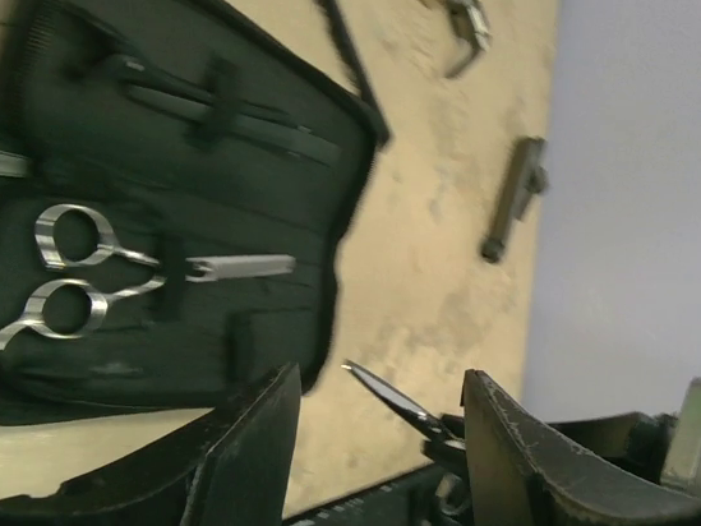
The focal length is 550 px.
**Question:** If the gripper moves 6 cm in the direction it points, is it still short of the scissors @ column 215, row 267, or not? (yes/no)
**Answer:** Yes.

**Question:** The scissors @ column 215, row 267, left of the hand or right of it?
**Answer:** Left.

